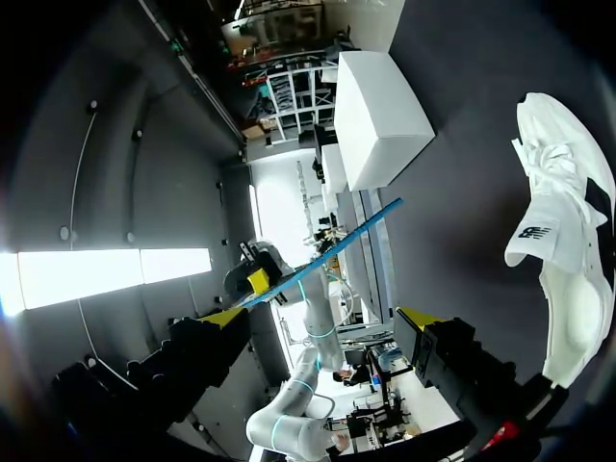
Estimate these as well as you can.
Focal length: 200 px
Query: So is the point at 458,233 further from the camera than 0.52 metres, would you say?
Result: no
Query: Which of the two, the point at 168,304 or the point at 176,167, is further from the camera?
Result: the point at 176,167
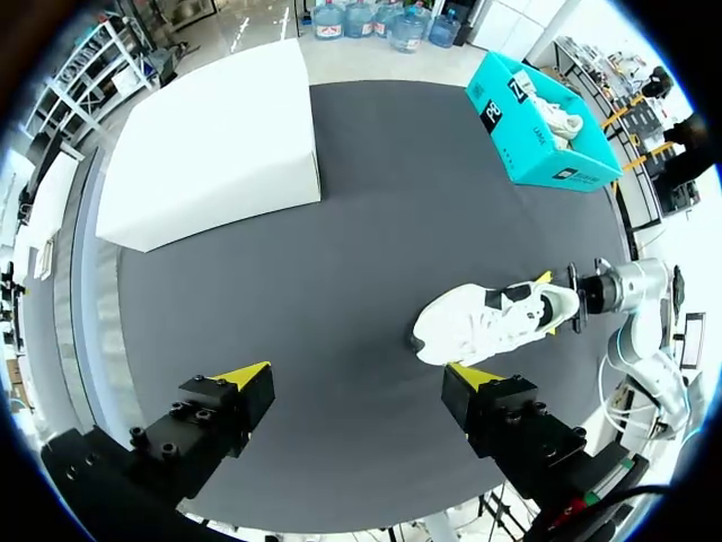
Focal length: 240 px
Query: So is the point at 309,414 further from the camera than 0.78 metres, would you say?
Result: no
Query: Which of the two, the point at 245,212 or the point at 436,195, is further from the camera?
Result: the point at 436,195
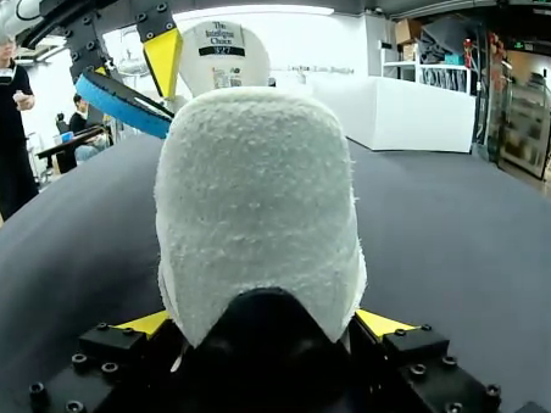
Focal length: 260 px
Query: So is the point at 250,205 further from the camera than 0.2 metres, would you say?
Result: no
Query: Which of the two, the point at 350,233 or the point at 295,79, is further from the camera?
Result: the point at 295,79
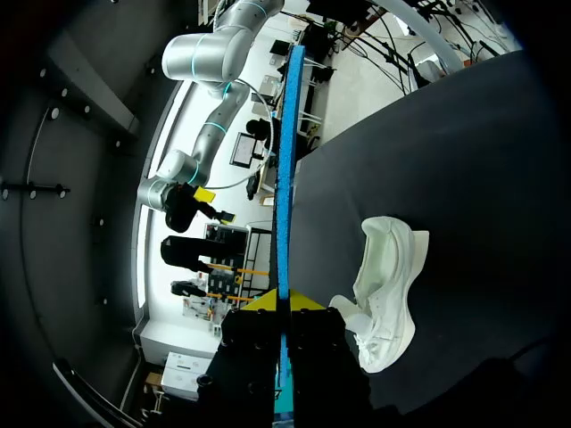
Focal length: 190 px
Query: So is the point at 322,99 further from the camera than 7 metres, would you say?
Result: no
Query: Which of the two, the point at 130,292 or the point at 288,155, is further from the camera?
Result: the point at 130,292
